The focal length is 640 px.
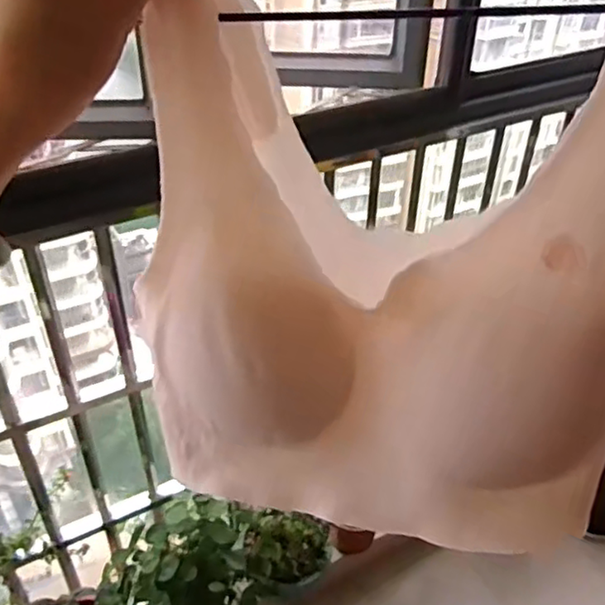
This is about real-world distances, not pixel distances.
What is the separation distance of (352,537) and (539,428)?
1.396m

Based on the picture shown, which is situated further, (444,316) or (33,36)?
(444,316)

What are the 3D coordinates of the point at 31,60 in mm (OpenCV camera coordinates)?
(-102, -91, 240)

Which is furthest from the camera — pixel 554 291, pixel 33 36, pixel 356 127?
pixel 356 127

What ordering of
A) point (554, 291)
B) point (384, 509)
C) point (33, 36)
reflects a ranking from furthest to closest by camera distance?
point (384, 509) > point (554, 291) > point (33, 36)

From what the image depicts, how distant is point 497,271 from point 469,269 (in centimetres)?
1.3

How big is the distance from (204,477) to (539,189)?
9.69 inches

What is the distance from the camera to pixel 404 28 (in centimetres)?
116.7

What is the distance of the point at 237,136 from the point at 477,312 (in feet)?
0.458

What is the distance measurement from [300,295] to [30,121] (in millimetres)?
150

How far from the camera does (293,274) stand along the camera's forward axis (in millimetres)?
326

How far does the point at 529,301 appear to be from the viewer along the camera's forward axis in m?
0.294

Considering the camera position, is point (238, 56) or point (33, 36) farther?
point (238, 56)

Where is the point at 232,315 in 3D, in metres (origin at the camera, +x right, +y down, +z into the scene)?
(-0.037, 0.007, 0.335)

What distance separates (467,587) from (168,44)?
61.55 inches

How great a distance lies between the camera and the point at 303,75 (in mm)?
1157

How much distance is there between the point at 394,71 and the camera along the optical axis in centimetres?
119.4

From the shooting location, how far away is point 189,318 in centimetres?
34.7

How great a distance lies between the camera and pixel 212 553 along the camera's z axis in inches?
49.81

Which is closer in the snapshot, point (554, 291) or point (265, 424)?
point (554, 291)

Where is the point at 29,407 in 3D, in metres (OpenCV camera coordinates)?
(-0.456, 0.176, 1.043)

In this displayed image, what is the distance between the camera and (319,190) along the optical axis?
1.032ft

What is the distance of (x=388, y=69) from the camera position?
1.191 meters
